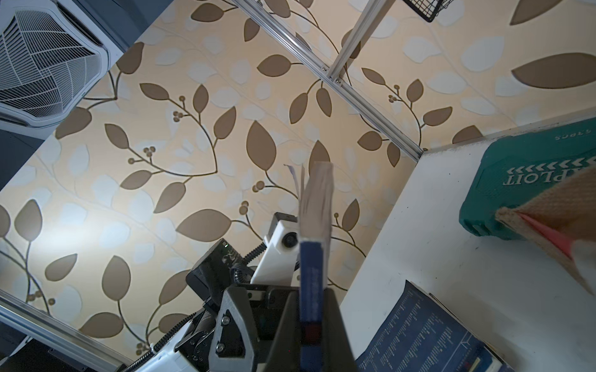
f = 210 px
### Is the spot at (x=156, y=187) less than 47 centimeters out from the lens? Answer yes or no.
no

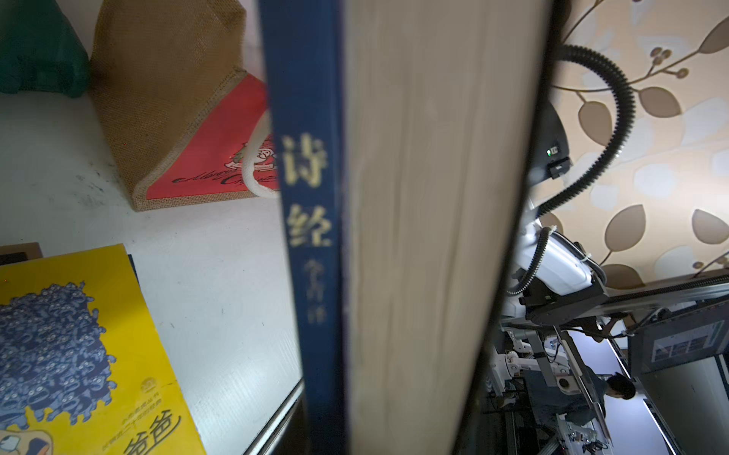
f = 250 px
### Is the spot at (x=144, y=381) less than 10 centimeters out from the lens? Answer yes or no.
no

